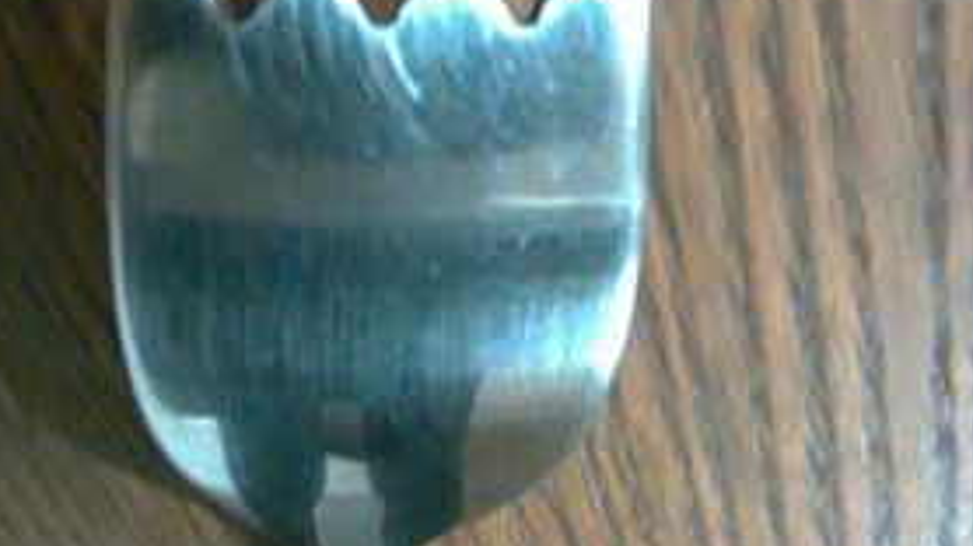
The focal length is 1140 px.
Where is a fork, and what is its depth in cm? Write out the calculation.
Location: (376, 173)
Opposite edges: (117, 290), (631, 300)
Apparent size = sqrt((631 - 117)^2 + (300 - 290)^2) = 514 px
Physical size: about 3.3 cm
Distance from the camera = focal length * physical size / apparent size = 1140 * 3.3 / 514 = 7.3 cm
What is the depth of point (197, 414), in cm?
7.6
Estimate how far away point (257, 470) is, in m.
0.078
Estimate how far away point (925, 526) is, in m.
0.087
